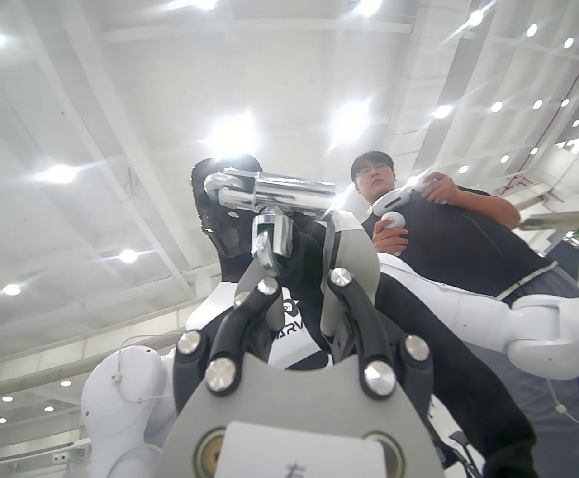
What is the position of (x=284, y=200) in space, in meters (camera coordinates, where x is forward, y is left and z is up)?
(0.090, 0.004, 0.012)

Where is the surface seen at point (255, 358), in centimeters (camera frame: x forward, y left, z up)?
(6.3, 1.2, -3.8)

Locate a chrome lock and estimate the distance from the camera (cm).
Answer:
(271, 192), 8.8 cm

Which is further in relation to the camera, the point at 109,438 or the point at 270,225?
the point at 109,438

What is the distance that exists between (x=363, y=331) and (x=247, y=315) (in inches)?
1.47

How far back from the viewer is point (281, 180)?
0.296ft

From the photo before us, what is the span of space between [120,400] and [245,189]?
377 millimetres

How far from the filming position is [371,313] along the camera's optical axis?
0.227ft

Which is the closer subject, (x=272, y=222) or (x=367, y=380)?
(x=367, y=380)

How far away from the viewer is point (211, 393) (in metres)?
0.054

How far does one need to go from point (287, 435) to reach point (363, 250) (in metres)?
0.067

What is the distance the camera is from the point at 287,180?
0.298 ft

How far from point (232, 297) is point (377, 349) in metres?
0.329

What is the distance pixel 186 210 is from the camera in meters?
3.976

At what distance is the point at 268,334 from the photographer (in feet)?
0.280

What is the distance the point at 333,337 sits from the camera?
0.093m

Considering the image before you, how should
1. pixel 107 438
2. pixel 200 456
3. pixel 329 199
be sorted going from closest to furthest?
pixel 200 456, pixel 329 199, pixel 107 438

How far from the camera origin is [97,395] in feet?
0.875
